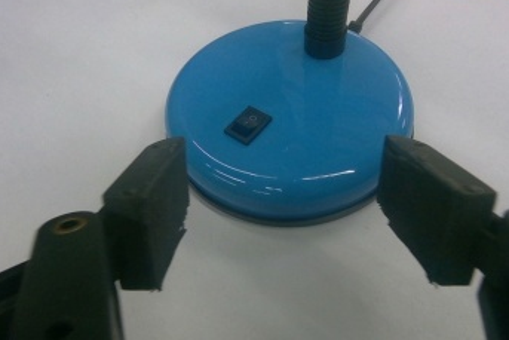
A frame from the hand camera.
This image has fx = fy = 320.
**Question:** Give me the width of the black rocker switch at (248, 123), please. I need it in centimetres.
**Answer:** 2.0 cm.

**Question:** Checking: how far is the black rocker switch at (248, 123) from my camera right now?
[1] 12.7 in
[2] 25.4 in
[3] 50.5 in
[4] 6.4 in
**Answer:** [4]

